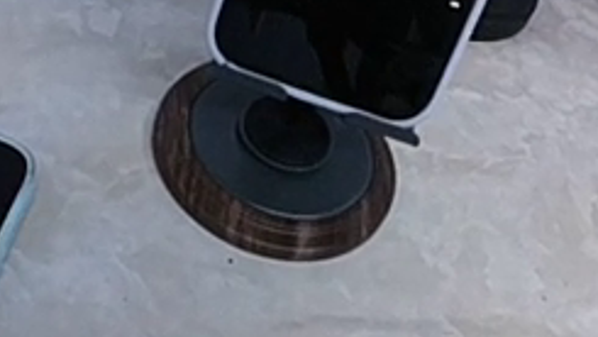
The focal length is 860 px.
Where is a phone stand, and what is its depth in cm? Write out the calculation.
Position in the image: (284, 179)
Edges: (155, 125), (382, 221)
Apparent span = √((382 - 155)² + (221 - 125)²) = 246 px
True span ≈ 9.0 cm
Depth = focal length × true span / apparent span = 860 × 9.0 / 246 = 31.5 cm
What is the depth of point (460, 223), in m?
0.331
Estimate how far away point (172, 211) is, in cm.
29.6
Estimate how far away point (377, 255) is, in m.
0.308
